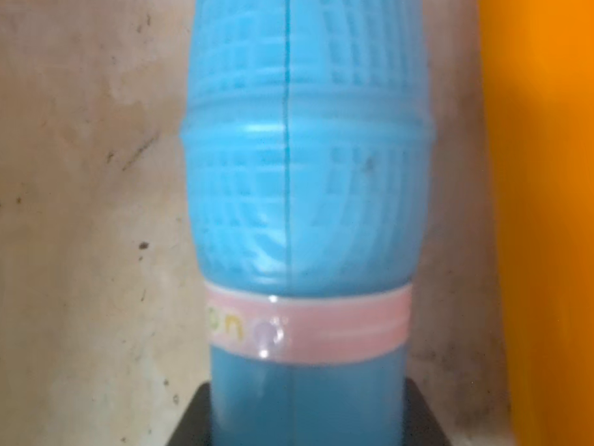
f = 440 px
The depth of the point at 160,223 is 14 centimetres.
Between the point at 151,323 and the point at 581,444, the one closer to the camera is the point at 581,444.
Taking depth into account, the point at 151,323 and the point at 64,439 are 5 centimetres apart.
distance from the point at 131,120 to the point at 581,444 is roughly 14 centimetres
